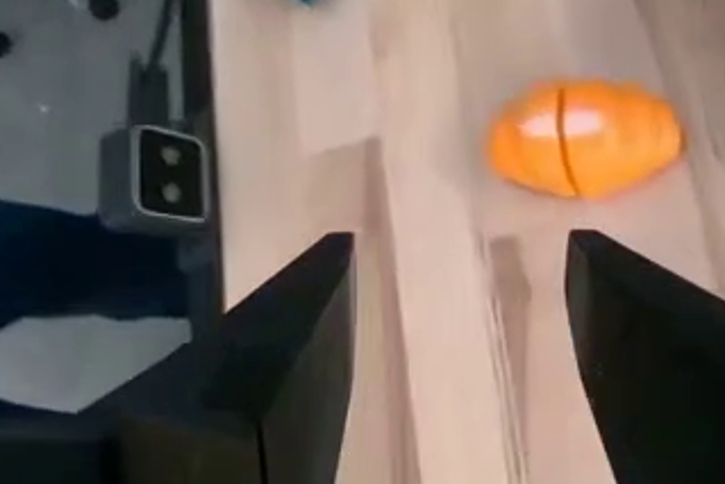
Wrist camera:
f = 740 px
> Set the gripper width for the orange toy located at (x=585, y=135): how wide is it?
roughly 42 mm
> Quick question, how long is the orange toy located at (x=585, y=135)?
70 mm or so.
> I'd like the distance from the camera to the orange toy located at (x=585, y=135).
Around 260 mm.
